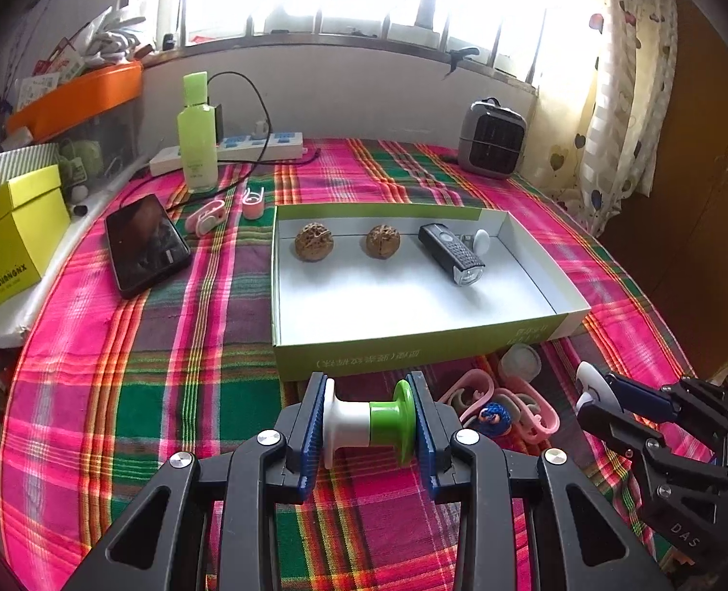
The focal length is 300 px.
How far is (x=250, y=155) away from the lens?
1.260 ft

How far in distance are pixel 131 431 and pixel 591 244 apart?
1.891ft

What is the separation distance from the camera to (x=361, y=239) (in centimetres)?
26.7

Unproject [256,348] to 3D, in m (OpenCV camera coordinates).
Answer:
(-0.068, 0.033, 0.176)

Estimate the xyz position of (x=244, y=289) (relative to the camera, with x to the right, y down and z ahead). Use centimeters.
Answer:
(-9.0, -0.5, 21.1)

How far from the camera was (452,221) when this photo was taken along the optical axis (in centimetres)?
28.2

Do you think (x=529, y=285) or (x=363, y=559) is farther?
(x=529, y=285)

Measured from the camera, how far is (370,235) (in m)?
0.245

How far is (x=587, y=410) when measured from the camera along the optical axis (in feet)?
0.366

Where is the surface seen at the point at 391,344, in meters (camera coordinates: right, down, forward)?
(0.014, 0.026, 0.155)

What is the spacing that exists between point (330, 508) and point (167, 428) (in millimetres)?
101

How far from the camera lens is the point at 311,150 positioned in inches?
17.70

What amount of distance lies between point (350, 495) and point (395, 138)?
0.678 metres

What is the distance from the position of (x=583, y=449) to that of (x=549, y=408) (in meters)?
0.053

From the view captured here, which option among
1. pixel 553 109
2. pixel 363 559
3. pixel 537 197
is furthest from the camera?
pixel 553 109

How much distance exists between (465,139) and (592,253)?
0.274 metres

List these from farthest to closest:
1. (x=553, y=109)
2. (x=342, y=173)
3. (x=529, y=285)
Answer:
(x=553, y=109) → (x=342, y=173) → (x=529, y=285)

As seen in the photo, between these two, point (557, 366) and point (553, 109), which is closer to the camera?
point (557, 366)

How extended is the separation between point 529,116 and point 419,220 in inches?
26.60

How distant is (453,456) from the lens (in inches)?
2.84

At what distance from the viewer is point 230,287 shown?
0.211 metres

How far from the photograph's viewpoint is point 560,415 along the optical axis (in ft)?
0.532

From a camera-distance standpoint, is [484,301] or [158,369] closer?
[158,369]
